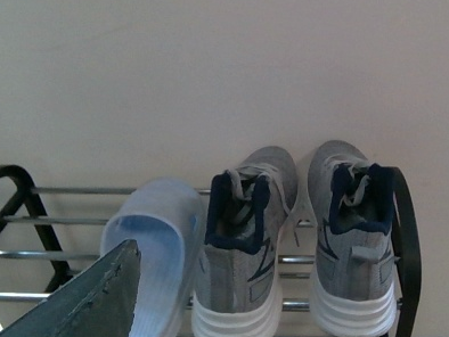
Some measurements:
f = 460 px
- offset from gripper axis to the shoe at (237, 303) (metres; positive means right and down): -0.057, 0.244
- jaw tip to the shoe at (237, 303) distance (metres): 0.323
